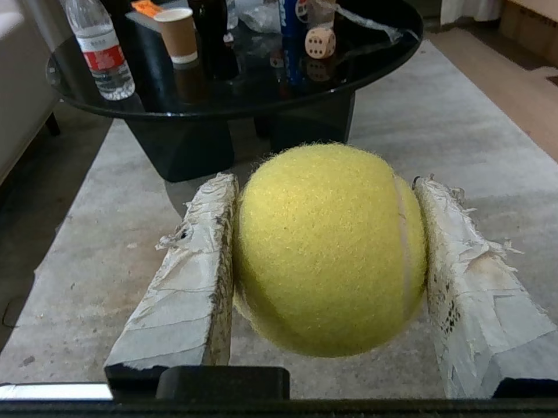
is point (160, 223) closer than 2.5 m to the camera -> yes
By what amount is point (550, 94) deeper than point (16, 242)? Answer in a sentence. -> My estimate is 0.321 m.
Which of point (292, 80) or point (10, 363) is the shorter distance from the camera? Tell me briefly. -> Closer: point (292, 80)
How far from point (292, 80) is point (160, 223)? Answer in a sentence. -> I'd say 0.607 m.
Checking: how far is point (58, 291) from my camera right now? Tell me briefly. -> Around 0.966 m.
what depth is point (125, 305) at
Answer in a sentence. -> Point (125, 305) sits about 0.909 m away.
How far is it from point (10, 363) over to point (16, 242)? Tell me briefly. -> 0.406 m
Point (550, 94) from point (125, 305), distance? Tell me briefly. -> Close to 1.688 m.
